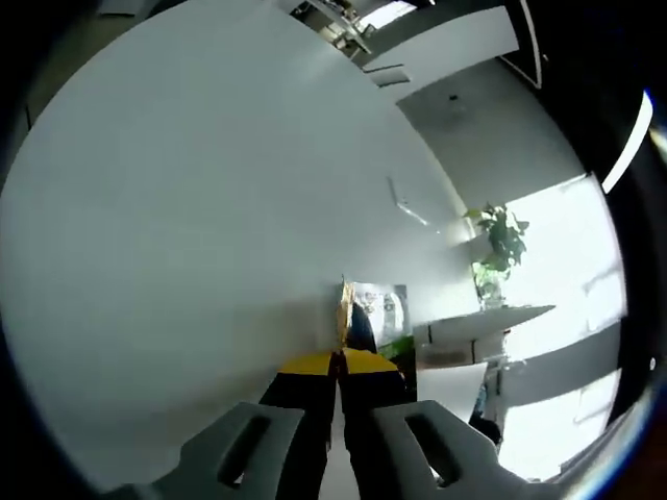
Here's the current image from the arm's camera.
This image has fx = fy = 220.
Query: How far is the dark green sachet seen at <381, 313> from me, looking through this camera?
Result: 8.3 inches
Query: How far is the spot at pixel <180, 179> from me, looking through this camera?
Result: 4.1 inches
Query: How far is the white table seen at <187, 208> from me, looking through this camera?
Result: 4.1 inches
